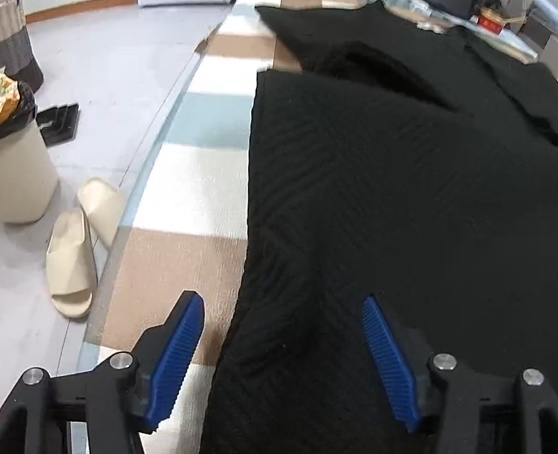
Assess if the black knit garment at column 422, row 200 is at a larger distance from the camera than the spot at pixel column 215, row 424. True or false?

True.

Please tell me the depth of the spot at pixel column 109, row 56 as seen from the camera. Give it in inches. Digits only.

56.1

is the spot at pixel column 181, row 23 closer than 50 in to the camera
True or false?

False.

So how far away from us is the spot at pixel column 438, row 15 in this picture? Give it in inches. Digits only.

35.8

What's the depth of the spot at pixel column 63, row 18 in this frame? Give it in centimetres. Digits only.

186.1

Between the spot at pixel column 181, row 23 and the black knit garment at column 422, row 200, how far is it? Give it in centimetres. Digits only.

207.4

